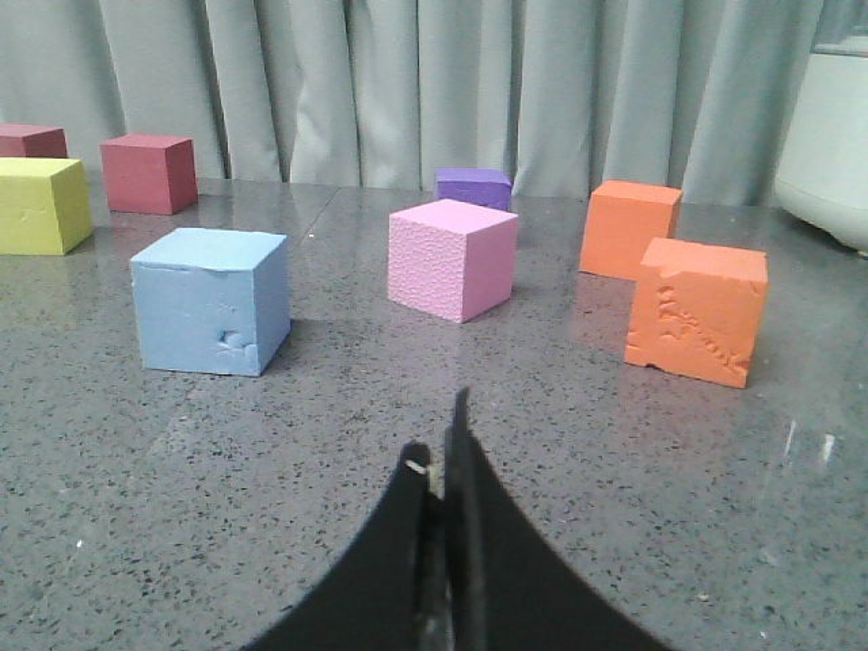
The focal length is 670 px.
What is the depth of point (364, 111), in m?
0.743
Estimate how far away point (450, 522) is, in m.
0.095
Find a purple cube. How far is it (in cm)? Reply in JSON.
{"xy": [486, 189], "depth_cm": 53.9}
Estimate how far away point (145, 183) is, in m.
0.602
